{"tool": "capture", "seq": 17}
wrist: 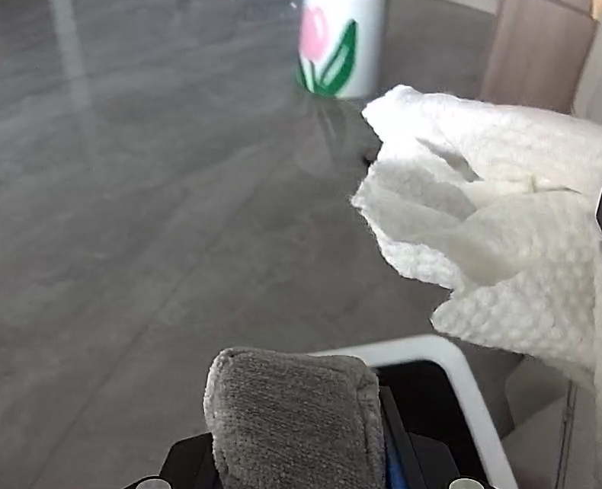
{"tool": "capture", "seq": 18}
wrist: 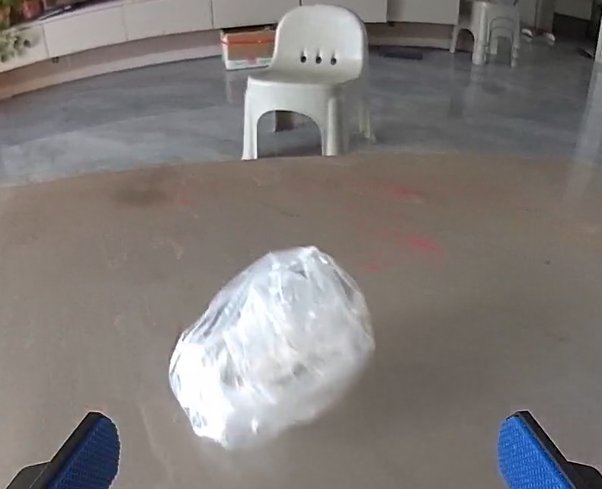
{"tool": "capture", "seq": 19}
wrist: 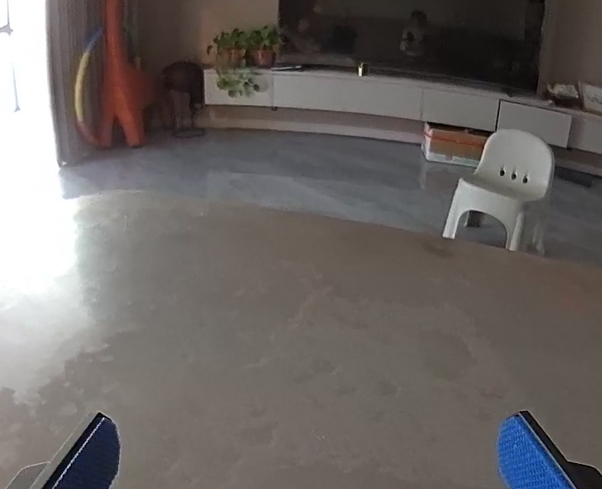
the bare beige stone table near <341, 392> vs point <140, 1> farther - point <140, 1>
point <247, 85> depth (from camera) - 277.2 cm
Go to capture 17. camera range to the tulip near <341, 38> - 105.0 cm
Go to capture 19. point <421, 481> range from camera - 33.8 cm
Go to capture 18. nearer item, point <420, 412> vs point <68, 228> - point <420, 412>
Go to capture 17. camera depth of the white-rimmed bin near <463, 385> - 32.3 cm
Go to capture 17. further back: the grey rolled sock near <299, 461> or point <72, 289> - point <72, 289>
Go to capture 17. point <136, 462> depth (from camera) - 52.2 cm
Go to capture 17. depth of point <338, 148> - 100.6 cm
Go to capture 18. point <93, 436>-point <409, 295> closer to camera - point <93, 436>
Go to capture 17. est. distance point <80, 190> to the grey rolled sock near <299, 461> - 94.4 cm
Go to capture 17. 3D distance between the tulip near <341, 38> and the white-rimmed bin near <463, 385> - 94.4 cm
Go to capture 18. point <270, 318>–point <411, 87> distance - 199.0 cm
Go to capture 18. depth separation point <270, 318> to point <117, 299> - 8.6 cm
